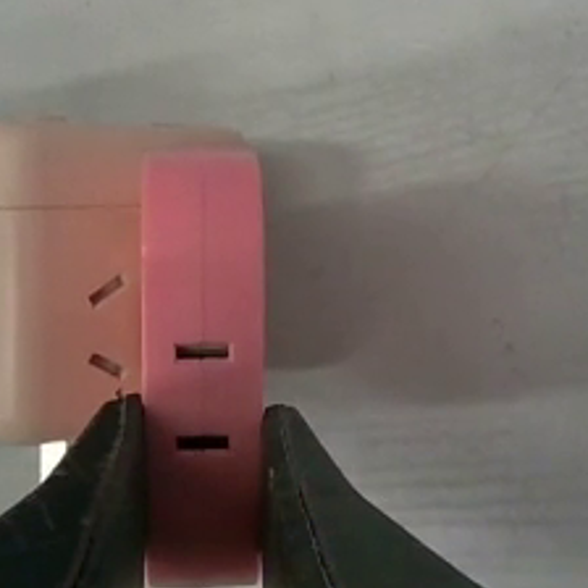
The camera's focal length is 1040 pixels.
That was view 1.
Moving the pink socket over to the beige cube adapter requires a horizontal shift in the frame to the left.
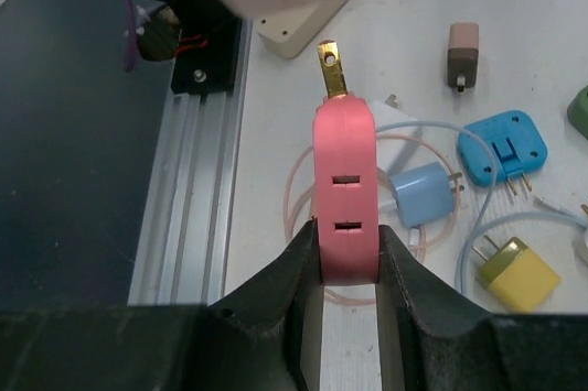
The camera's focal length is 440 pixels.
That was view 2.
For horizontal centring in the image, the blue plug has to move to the left.
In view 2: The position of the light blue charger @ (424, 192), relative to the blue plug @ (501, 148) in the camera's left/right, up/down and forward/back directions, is 6.9 cm left, 3.6 cm down and 2.8 cm back.
